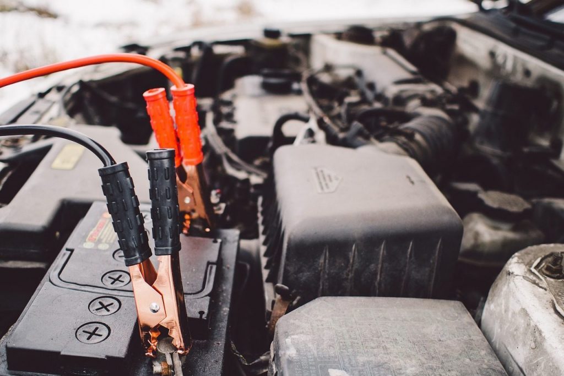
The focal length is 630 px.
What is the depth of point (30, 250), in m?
0.674
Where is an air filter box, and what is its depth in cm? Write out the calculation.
Location: (357, 225)
Edges: (264, 205), (459, 248)
Size in the image = √((459 − 264)² + (248 − 205)²) = 200 px
Real size ≈ 20.7 cm
Depth = focal length × real size ÷ size in the image = 630 × 20.7 ÷ 200 = 65.2 cm
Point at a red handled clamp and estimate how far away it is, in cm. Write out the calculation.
Location: (183, 150)
Edges: (163, 88), (204, 230)
Size in the image = √((204 − 163)² + (230 − 88)²) = 148 px
Real size ≈ 15.1 cm
Depth = focal length × real size ÷ size in the image = 630 × 15.1 ÷ 148 = 64.3 cm
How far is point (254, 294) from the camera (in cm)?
76.2
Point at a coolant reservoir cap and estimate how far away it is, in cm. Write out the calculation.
Location: (503, 203)
Edges: (477, 197), (530, 209)
Size in the image = √((530 − 477)² + (209 − 197)²) = 54 px
Real size ≈ 6.7 cm
Depth = focal length × real size ÷ size in the image = 630 × 6.7 ÷ 54 = 78.2 cm
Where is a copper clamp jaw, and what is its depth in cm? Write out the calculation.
Location: (161, 304)
Edges: (157, 257), (180, 354)
Size in the image = √((180 − 157)² + (354 − 257)²) = 100 px
Real size ≈ 8.7 cm
Depth = focal length × real size ÷ size in the image = 630 × 8.7 ÷ 100 = 54.8 cm
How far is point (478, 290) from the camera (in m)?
0.776
